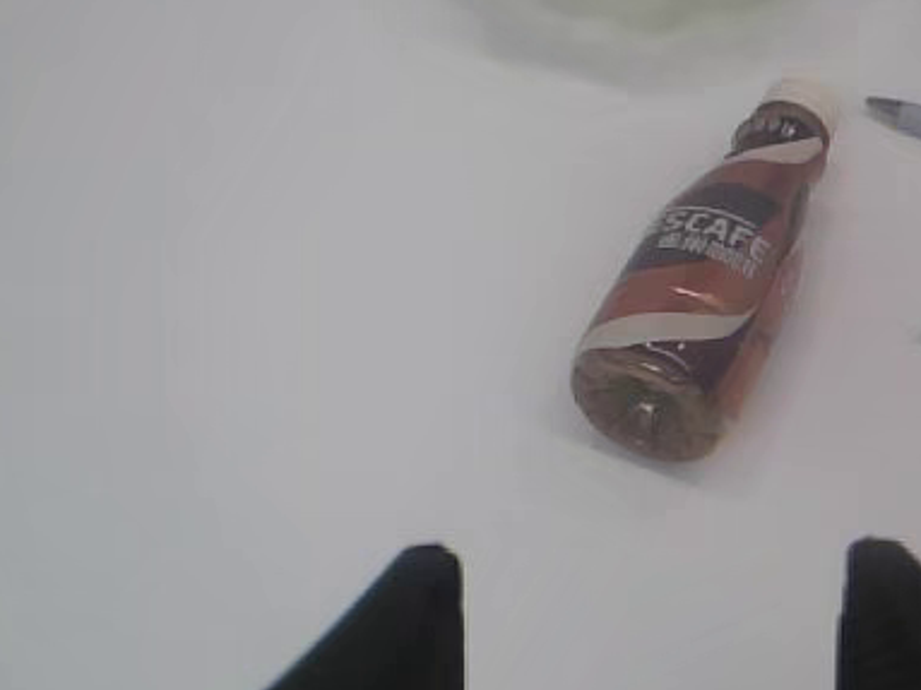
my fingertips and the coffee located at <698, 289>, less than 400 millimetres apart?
Yes
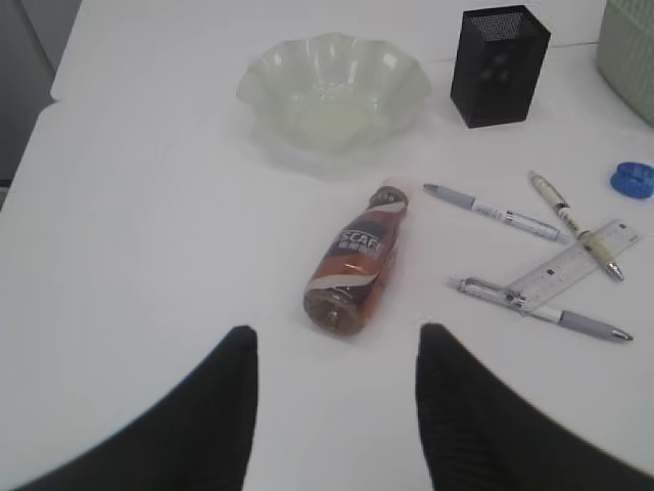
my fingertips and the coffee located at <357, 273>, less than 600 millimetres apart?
Yes
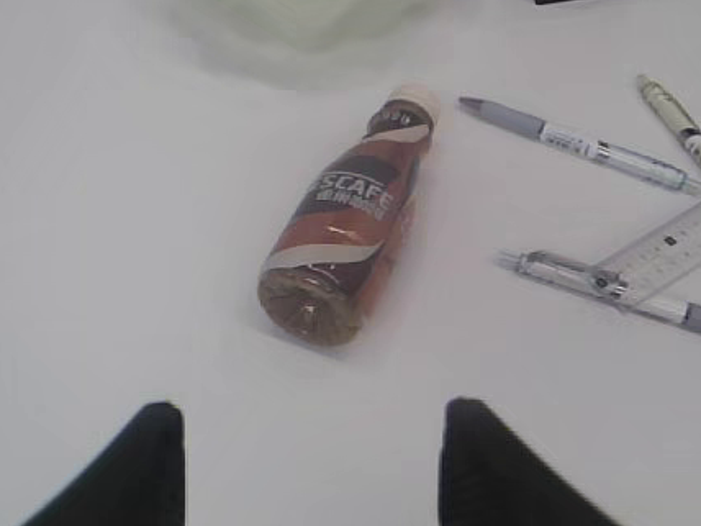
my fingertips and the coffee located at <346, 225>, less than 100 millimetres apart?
No
